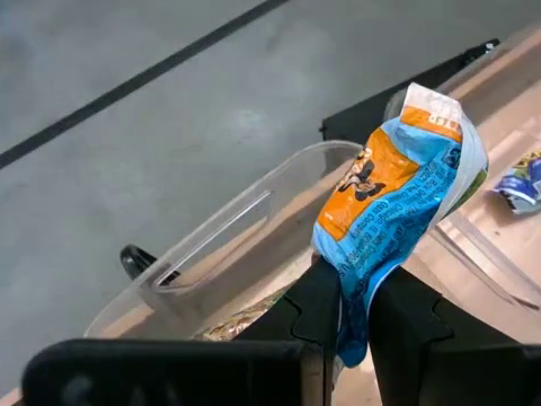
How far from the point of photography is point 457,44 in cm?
153.1

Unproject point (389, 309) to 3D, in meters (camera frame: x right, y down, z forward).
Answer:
(0.023, 0.021, 0.069)

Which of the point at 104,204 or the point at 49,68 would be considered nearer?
the point at 104,204

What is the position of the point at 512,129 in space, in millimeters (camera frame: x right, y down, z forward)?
(212, -65, 301)

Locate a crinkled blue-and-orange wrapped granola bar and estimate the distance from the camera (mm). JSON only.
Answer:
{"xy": [399, 192], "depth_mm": 90}

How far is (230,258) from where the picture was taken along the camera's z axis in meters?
0.265

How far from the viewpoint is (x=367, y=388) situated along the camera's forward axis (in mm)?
228

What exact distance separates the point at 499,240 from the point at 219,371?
0.951 feet

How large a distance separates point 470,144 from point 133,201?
1382 mm

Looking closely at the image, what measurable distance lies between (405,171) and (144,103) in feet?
5.363

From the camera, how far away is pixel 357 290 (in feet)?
0.281

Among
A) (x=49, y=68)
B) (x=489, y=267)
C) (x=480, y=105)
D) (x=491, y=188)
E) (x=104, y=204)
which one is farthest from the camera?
(x=49, y=68)

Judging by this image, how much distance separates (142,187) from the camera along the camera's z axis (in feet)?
4.530

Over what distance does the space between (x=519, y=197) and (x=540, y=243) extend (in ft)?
0.128

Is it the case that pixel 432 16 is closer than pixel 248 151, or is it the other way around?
pixel 248 151

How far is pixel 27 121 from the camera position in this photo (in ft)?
5.255

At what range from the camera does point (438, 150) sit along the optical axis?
87 millimetres

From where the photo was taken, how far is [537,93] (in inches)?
12.32
